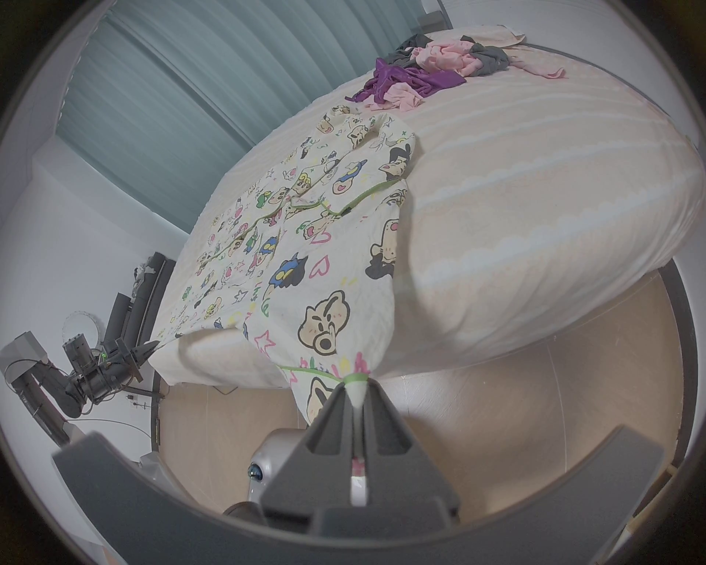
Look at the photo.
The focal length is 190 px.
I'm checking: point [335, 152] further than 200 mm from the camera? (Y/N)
Y
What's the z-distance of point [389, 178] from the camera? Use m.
roughly 0.189 m
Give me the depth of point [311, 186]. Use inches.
roughly 11.9 in
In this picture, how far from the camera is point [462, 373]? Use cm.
roughly 42.6 cm
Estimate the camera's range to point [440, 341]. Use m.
roughly 0.163 m
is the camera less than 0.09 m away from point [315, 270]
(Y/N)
N
